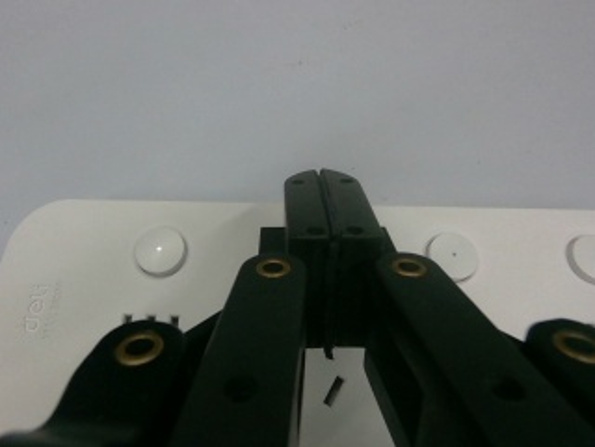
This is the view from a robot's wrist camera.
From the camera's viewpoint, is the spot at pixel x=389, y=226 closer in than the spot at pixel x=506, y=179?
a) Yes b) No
a
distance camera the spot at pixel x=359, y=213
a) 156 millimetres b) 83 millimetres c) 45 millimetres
b
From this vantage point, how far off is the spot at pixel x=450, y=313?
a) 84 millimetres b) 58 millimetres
b
